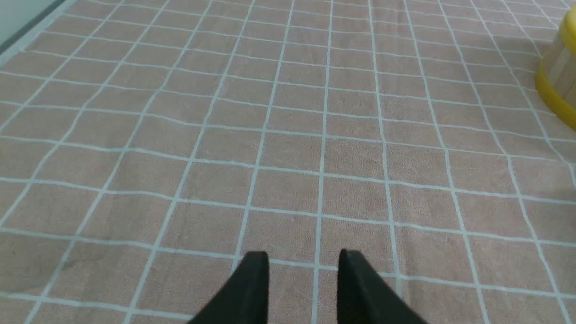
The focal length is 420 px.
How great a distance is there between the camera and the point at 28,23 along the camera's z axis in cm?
43.9

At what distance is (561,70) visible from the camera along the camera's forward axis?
1.286 ft

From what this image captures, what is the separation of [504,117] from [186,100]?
0.281 metres

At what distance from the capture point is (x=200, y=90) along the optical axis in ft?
1.245

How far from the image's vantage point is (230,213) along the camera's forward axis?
27.7 cm

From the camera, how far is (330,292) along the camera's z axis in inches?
9.46

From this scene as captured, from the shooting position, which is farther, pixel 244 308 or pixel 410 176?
pixel 410 176

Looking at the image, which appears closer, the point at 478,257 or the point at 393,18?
the point at 478,257

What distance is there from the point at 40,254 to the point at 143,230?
56 millimetres

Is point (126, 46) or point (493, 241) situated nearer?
point (493, 241)

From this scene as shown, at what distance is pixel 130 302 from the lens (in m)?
0.225

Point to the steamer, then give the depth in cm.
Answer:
(566, 75), 38.6 cm

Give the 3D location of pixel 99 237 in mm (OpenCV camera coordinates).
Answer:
(-113, 45, 254)

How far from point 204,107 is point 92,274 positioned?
16.9 cm

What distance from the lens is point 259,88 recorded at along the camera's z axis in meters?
0.390

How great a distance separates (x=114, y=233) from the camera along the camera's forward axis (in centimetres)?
25.8

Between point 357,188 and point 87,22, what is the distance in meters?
0.346

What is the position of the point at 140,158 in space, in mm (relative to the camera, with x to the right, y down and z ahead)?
(-107, -3, 308)
